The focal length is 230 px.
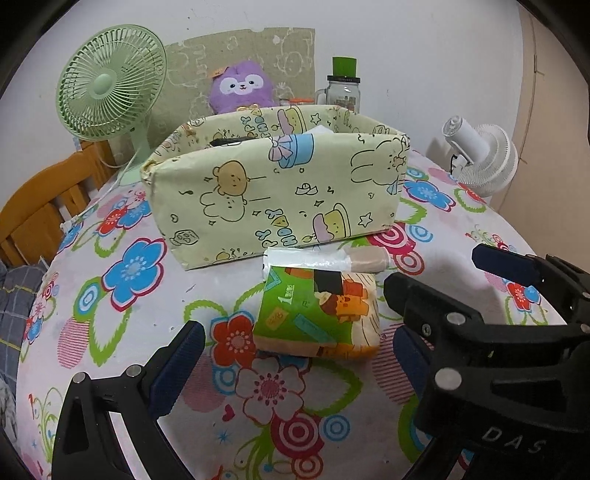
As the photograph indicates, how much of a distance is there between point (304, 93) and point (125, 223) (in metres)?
0.504

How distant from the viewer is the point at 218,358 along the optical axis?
0.425ft

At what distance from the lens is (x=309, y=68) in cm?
41.9

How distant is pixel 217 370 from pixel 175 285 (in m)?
0.085

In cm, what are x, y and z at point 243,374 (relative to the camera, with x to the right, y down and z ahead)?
(-3.3, 7.1, 12.3)

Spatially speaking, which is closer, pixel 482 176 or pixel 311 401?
pixel 311 401

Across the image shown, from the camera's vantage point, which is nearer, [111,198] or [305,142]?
[305,142]

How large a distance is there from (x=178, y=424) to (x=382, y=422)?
122 mm

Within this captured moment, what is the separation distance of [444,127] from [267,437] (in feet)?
2.696

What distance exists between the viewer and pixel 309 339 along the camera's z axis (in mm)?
115

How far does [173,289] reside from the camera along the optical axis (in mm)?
169

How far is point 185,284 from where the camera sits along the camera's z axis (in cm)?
17.3

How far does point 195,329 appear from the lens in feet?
0.327

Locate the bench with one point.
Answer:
[54, 206]

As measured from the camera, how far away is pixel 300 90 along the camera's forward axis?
460mm

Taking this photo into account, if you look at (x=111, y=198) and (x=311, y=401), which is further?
(x=111, y=198)

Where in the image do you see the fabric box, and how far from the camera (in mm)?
(273, 206), 152 mm

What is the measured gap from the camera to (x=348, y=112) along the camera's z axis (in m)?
0.213

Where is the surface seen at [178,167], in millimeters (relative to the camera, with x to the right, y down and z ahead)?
(-69, -52, 111)
